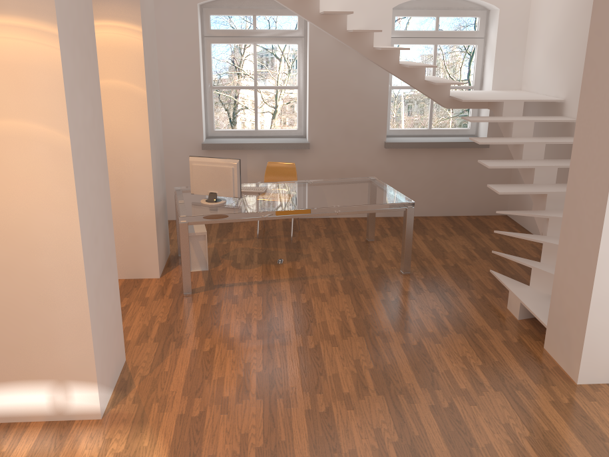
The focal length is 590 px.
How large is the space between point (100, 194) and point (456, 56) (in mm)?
7117

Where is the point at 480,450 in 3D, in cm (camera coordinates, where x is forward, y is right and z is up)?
(342, 101, -128)

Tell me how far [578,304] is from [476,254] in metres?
2.44

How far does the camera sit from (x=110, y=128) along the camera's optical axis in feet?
17.4

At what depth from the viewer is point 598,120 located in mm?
3752

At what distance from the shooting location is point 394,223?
7.52 m

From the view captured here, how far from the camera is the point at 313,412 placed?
375 cm

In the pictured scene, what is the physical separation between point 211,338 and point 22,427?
149cm

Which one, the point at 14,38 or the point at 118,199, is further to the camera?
the point at 118,199

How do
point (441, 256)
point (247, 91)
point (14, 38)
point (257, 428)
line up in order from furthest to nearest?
point (247, 91) > point (441, 256) > point (257, 428) > point (14, 38)

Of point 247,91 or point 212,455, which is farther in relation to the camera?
point 247,91

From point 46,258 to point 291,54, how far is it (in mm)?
6540

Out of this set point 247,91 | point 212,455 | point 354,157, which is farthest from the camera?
point 247,91

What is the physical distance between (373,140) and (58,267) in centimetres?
488

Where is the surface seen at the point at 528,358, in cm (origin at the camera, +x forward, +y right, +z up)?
(440, 166, -96)

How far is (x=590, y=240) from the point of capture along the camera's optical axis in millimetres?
3868

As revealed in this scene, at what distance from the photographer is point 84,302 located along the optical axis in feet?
11.2

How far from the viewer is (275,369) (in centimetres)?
423

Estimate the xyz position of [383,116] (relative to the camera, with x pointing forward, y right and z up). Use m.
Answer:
(7.37, 0.98, 1.40)

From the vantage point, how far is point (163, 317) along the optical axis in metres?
4.98

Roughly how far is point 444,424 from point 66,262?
2.45m

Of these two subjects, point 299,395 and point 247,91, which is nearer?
point 299,395

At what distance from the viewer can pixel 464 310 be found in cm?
515
